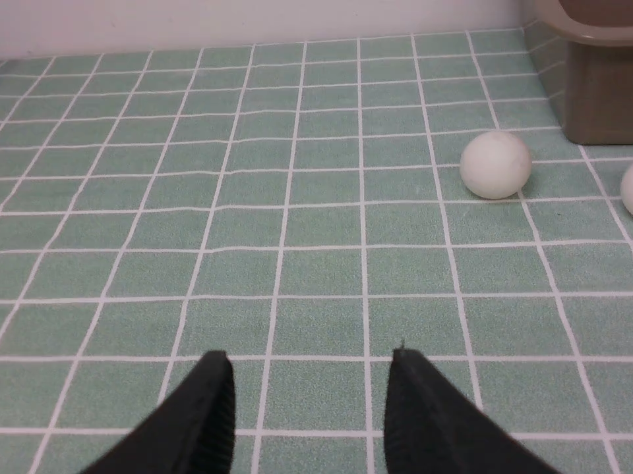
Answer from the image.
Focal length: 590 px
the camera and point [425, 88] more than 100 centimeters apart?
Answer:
No
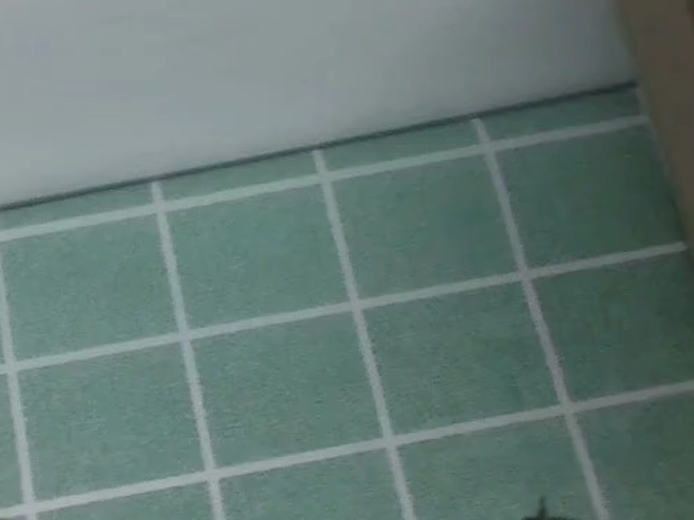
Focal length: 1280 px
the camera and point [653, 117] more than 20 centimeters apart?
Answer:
Yes
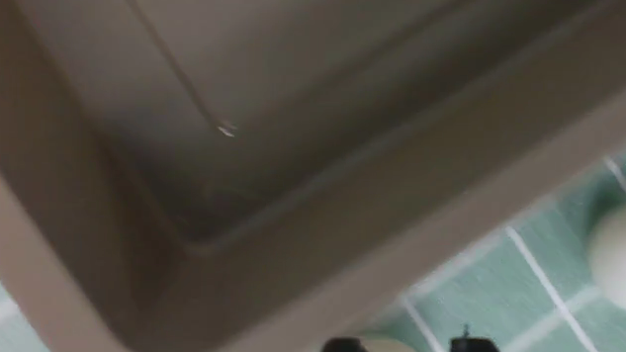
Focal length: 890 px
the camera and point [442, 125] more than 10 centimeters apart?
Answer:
Yes
